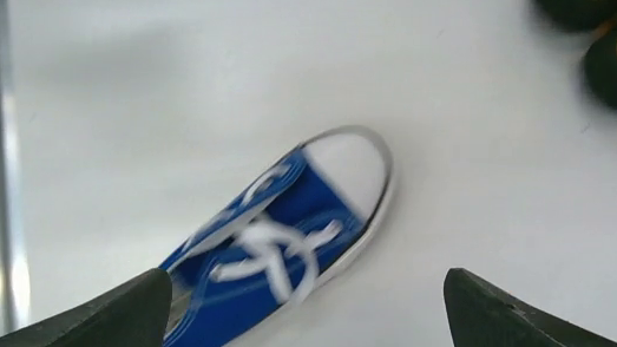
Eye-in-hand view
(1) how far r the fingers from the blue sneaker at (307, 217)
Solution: 16.1 cm
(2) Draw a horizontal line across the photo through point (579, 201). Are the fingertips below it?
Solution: yes
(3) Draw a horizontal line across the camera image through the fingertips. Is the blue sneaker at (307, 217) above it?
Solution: yes
